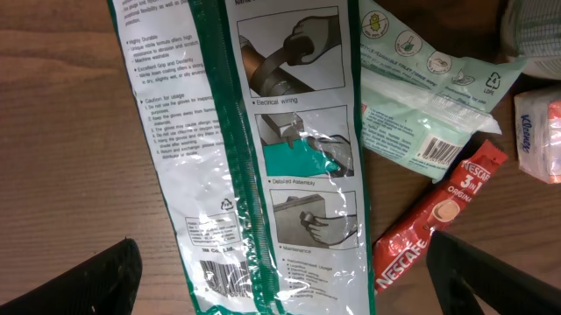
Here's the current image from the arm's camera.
Within 43 millimeters, is the end effector aimed at the pale green packet at 430,104? Yes or no? -> no
how much to move the arm left or right and up or down so it lines up with the package at 254,150
Roughly is fine. -> left 14 millimeters; up 6 millimeters
To point the jaws dead-on at the barcode at 226,279, how much should they move horizontally and vertically in the tool frame? Roughly is fine. -> left 37 millimeters; down 93 millimeters
How far in front of the tool tip does the tissue pack at 539,127 sit along the approach axis, ignoring sideways offset? Roughly is fine. -> 83 millimeters
Left/right offset of the red Nescafe sachet at 438,222 with respect to the end effector? Roughly is fine. -> right 108 millimeters
Check the wrist cam and decide if the hand goes up or down to aim at the tissue pack at 539,127. -> up
